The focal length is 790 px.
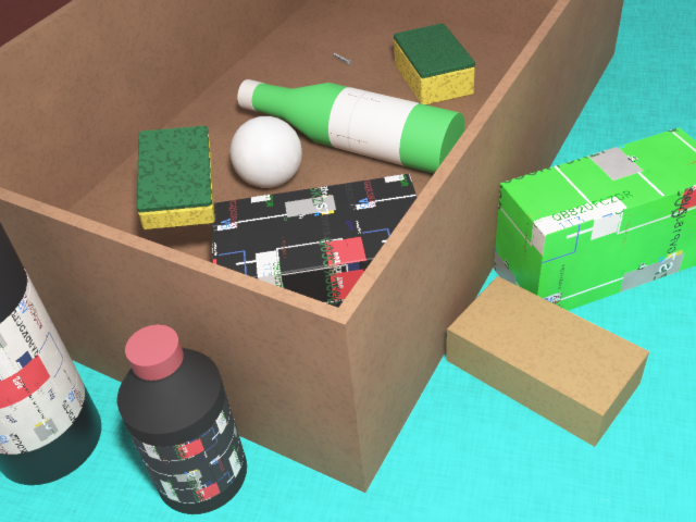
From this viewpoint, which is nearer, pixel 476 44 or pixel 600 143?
pixel 600 143

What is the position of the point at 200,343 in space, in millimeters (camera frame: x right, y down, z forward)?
(-92, 51, 493)

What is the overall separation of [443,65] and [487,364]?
37.2 cm

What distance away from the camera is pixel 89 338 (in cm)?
57.6

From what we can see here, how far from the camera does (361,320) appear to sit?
0.42 m

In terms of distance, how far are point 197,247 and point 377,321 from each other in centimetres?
30.1

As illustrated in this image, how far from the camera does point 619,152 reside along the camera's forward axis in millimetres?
606

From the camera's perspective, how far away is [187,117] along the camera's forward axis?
849mm

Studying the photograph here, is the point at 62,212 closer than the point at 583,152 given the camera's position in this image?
Yes

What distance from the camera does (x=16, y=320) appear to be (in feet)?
1.50

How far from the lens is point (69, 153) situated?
2.400 ft

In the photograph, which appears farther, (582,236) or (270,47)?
(270,47)

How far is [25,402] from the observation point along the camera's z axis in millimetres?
489

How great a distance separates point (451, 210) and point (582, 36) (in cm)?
29.6

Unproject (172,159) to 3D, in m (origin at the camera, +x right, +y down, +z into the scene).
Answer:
(-0.142, -0.082, 0.635)

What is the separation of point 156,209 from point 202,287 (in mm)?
180

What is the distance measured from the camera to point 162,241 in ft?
2.33
